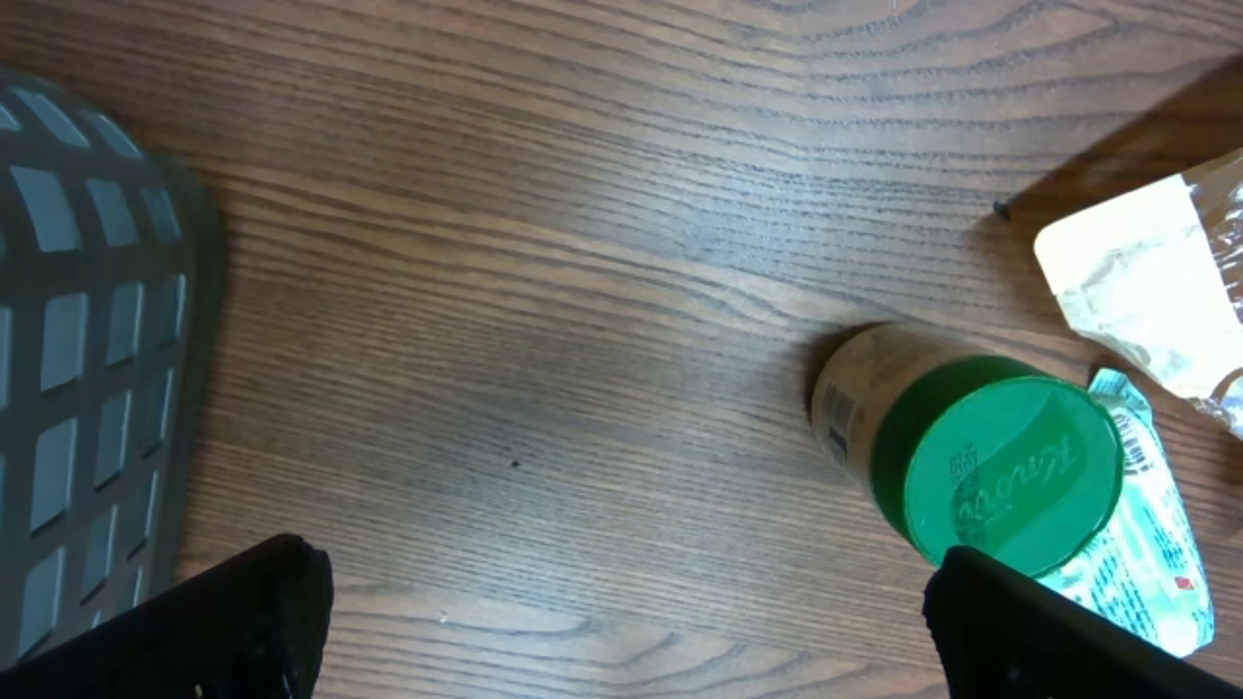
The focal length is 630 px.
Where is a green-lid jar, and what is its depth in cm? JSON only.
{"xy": [977, 443], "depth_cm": 17.8}
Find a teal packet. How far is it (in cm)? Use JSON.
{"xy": [1133, 579], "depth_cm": 25.1}
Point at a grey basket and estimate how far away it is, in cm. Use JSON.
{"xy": [109, 232], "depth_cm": 15.8}
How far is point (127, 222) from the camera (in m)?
0.166
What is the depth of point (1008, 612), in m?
0.077
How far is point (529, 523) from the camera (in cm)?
26.7
